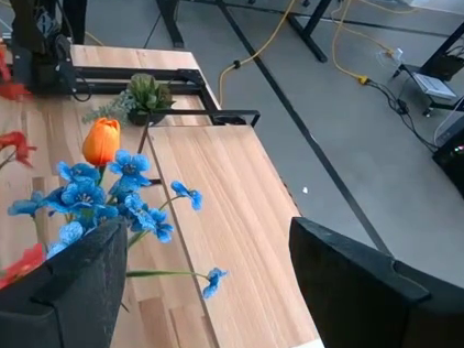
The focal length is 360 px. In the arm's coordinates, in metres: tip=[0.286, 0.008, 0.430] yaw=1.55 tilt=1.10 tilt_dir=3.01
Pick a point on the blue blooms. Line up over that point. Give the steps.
Blue blooms: pixel (98, 203)
Where the gripper would land: below the picture
Gap right in the picture ≈ -0.044 m
Gap up in the picture ≈ 0.104 m
Picture right, in the arm's axes = (cos(yaw), sin(yaw)) = (cos(1.55), sin(1.55)) = (0.021, 1.000)
Picture up, in the arm's axes = (-sin(yaw), cos(yaw)) = (-1.000, 0.021)
Move = gap right * picture right + gap up * picture up = -0.044 * (0.021, 1.000) + 0.104 * (-1.000, 0.021) = (-0.105, -0.042) m
Target = tip + move = (0.286, 0.008) + (-0.105, -0.042) = (0.181, -0.034) m
Length of the move = sqrt((-0.105)^2 + (-0.042)^2) = 0.113 m
Lined up before moving (within 0.02 m)? 0.113 >= 0.02, so no
